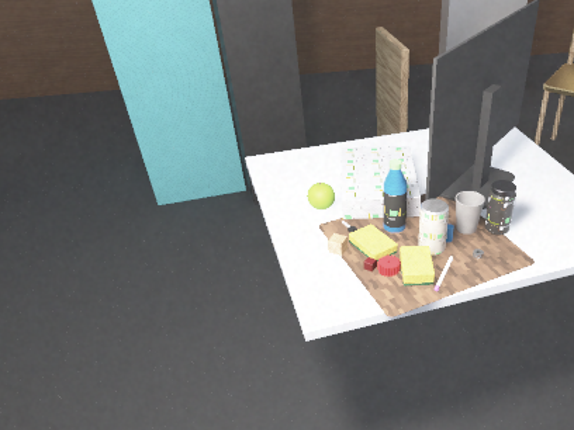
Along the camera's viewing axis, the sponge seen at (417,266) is 1.18 meters out.
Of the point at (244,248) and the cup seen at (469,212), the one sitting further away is the point at (244,248).
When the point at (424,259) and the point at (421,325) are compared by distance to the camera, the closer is the point at (424,259).
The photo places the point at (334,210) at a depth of 1.47 meters.
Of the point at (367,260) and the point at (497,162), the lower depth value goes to the point at (367,260).
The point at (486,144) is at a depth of 1.39 meters.
